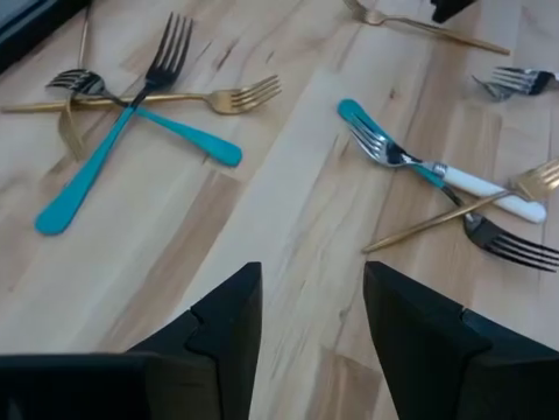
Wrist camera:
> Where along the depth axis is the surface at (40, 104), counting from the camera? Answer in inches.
I'd say 11.6in.
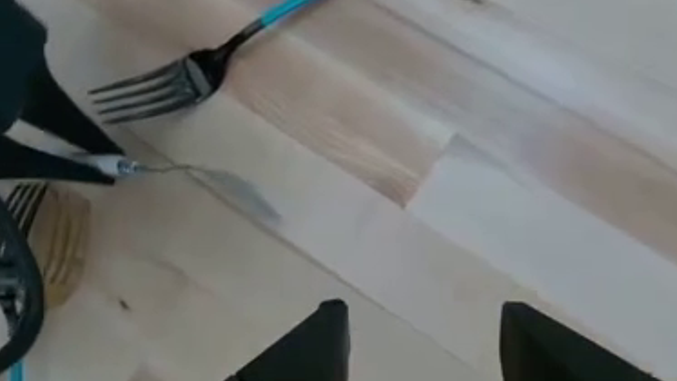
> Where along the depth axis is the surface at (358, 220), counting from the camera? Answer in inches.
I'd say 11.2in.
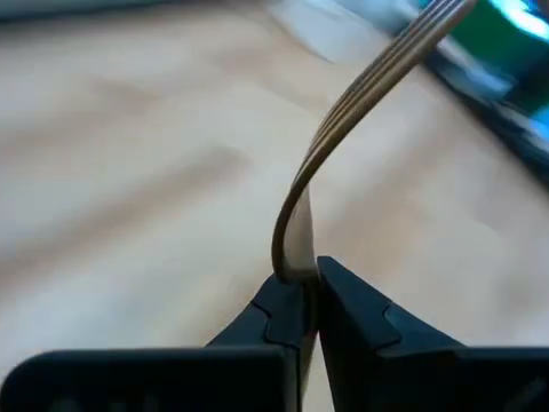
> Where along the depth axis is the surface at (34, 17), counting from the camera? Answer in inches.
I'd say 14.4in.
